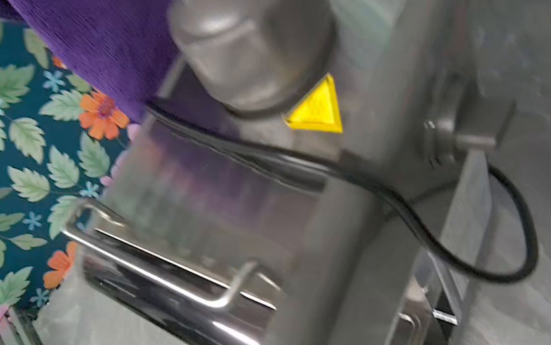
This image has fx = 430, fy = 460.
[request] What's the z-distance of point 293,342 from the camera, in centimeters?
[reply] 16.7
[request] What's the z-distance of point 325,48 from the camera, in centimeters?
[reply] 21.9
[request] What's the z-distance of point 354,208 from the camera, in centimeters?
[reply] 18.7
